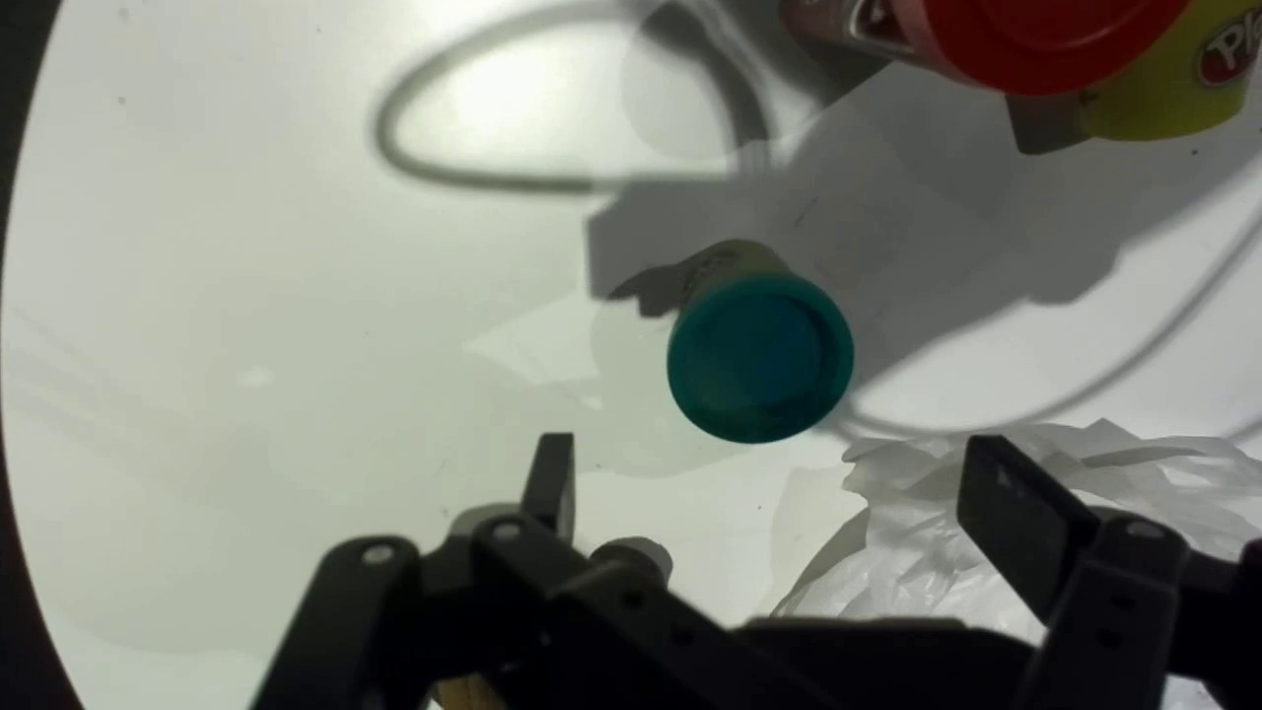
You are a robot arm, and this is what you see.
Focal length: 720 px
Looking at this photo, what's the depth of the teal lid? Report lengths in cm. 19.9 cm
Jaw opening for the teal lid? Report lengths in cm. 5.1 cm
